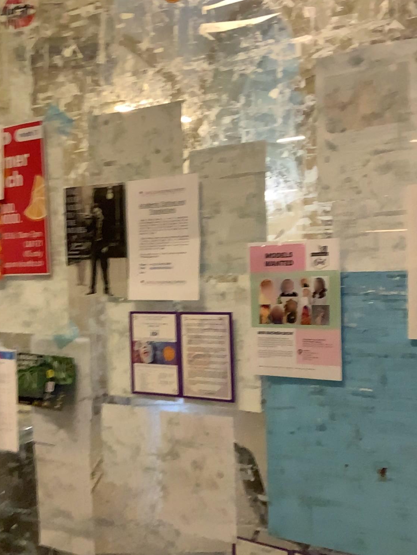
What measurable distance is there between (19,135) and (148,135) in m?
0.43

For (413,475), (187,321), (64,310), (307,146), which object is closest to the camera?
(413,475)

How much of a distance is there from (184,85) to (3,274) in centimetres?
77

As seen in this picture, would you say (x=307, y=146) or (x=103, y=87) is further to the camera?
(x=103, y=87)

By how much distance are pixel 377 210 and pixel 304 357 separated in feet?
1.12

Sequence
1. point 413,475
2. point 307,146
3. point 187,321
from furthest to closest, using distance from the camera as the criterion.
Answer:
point 187,321, point 307,146, point 413,475

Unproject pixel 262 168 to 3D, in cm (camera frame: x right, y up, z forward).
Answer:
(12, 24, 134)

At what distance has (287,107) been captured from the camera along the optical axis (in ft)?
4.27

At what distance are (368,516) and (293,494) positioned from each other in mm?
171

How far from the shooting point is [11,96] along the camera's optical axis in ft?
5.59

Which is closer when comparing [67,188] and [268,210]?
[268,210]

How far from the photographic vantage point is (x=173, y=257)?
1429 mm

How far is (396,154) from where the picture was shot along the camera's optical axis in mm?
1190

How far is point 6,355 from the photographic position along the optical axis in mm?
1763

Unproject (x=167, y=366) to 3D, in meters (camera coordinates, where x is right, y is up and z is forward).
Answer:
(-0.10, -0.22, 1.45)

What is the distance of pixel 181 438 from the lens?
4.81 feet

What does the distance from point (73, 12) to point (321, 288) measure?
0.99 m

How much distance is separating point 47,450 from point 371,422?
3.13 ft

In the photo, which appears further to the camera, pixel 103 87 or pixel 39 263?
pixel 39 263

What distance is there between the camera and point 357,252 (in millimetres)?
1238

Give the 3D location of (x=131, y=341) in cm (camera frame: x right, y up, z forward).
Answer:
(-20, -16, 151)

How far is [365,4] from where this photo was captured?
121 centimetres

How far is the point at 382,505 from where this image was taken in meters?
1.22
